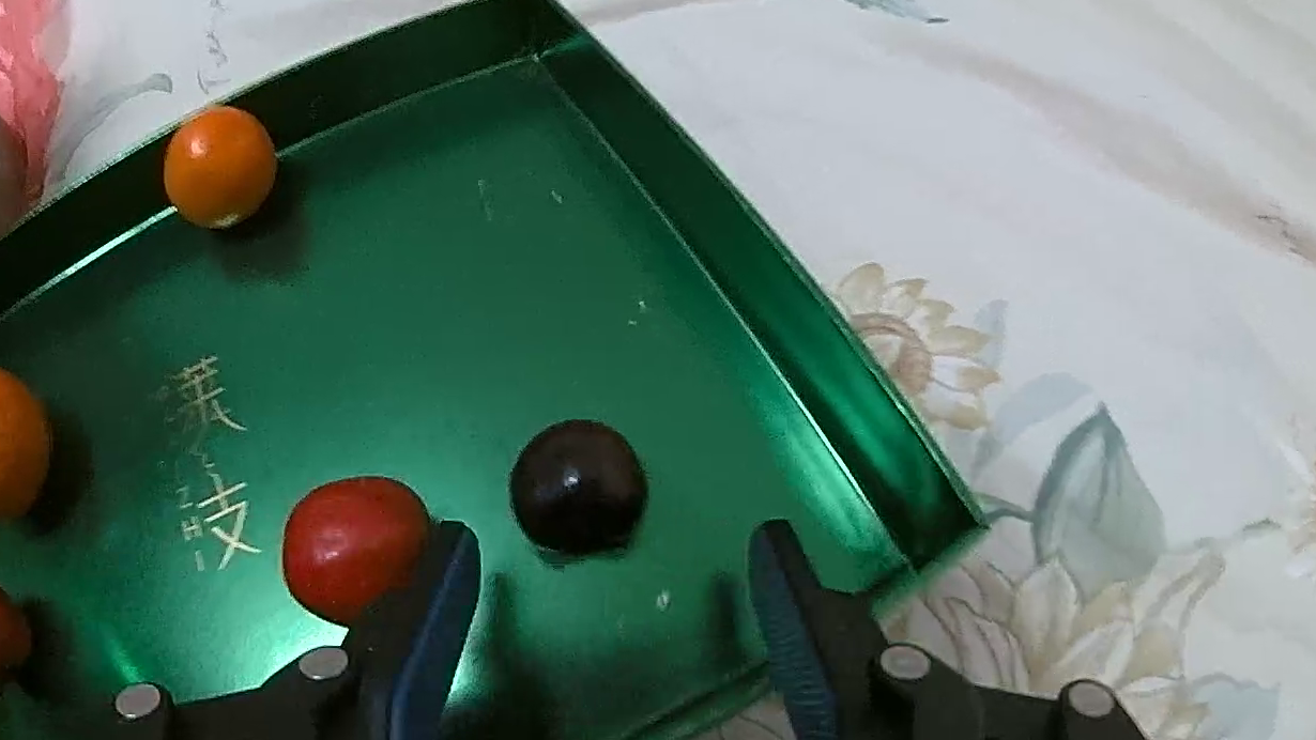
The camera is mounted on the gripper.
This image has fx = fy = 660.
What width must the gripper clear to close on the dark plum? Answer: Somewhere near 2.8cm.
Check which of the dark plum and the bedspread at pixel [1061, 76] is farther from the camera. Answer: That would be the bedspread.
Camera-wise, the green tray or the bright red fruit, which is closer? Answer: The bright red fruit is in front.
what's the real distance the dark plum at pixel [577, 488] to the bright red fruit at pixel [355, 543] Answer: Best guess: 4.5cm.
